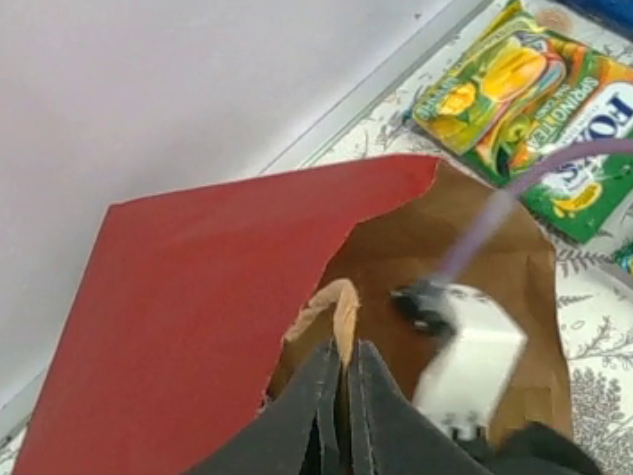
3D distance between pixel column 42, row 278 and pixel column 2, row 296 ... 3 centimeters.
pixel column 253, row 49 range from camera ... 50 centimeters.
closer to camera (pixel column 413, row 368 vs pixel column 42, row 278) ... Pixel column 413, row 368.
pixel column 190, row 42 distance to camera ... 46 centimeters.
pixel column 2, row 296 z-depth ... 49 centimeters.
sensor-to-pixel column 176, row 76 distance ... 47 centimeters.
